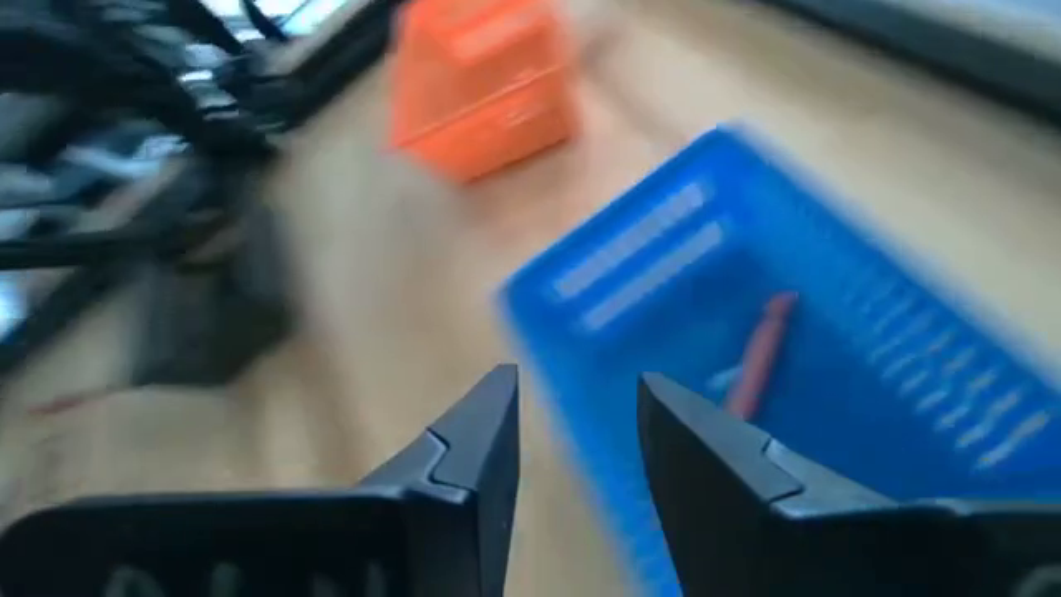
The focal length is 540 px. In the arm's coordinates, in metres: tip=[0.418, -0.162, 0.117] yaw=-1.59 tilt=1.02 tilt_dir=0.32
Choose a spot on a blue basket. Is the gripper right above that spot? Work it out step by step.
Blue basket: pixel (901, 398)
Where the gripper would land: (726, 503)
Offset right in the image ~ 0.065 m
Offset up in the image ~ 0.027 m
Image right, in the arm's axes = (cos(yaw), sin(yaw)) = (cos(-1.59), sin(-1.59)) = (-0.019, -1.000)
Image up, in the arm's axes = (-sin(yaw), cos(yaw)) = (1.000, -0.019)
Move = offset right * image right + offset up * image up = 0.065 * (-0.019, -1.000) + 0.027 * (1.000, -0.019) = (0.026, -0.066) m
Goal = tip + move = (0.418, -0.162) + (0.026, -0.066) = (0.444, -0.228) m
Distance to move = sqrt(0.026**2 + (-0.066)**2) = 0.071 m
Lined up (within 0.02 m)? 0.071 >= 0.02, so no
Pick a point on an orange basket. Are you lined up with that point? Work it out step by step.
Orange basket: pixel (484, 110)
Where the gripper would land: (726, 503)
Offset right in the image ~ -0.078 m
Offset up in the image ~ 0.199 m
Image right, in the arm's axes = (cos(yaw), sin(yaw)) = (cos(-1.59), sin(-1.59)) = (-0.019, -1.000)
Image up, in the arm's axes = (-sin(yaw), cos(yaw)) = (1.000, -0.019)
Move = offset right * image right + offset up * image up = -0.078 * (-0.019, -1.000) + 0.199 * (1.000, -0.019) = (0.200, 0.074) m
Goal = tip + move = (0.418, -0.162) + (0.200, 0.074) = (0.618, -0.088) m
Distance to move = sqrt(0.200**2 + 0.074**2) = 0.213 m
Lined up (within 0.02 m)? 0.213 >= 0.02, so no
